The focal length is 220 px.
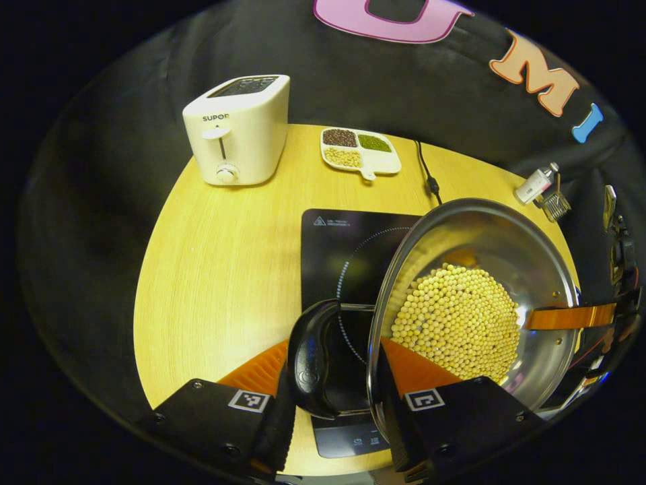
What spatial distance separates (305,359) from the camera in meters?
0.094

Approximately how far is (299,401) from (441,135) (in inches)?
21.13

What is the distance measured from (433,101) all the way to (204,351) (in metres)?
0.570

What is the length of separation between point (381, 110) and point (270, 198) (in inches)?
11.98

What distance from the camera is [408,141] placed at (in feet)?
1.216

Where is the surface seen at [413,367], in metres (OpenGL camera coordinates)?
(0.044, -0.072, -0.084)

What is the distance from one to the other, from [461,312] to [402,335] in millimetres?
64

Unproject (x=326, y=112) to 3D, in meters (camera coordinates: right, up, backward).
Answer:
(0.002, 0.285, -0.347)

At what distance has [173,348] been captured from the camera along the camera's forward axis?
0.153m

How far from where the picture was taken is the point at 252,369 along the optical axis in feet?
0.292

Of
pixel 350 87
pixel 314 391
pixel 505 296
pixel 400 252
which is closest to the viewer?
pixel 314 391

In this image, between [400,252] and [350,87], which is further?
[350,87]

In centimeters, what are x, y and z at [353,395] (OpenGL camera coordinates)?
(2.1, -13.5, -12.7)

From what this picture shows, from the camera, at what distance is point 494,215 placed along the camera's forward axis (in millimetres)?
137

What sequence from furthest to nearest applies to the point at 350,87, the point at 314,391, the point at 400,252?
the point at 350,87 > the point at 400,252 > the point at 314,391

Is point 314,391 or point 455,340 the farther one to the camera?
point 455,340

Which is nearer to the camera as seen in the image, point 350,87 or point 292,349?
point 292,349

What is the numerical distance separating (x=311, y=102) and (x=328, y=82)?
0.057 meters

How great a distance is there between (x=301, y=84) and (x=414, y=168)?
269 mm

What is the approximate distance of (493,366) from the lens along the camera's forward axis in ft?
0.411

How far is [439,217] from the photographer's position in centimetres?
12.9

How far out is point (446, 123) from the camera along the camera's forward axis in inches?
13.44

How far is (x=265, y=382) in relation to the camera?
7.8 centimetres
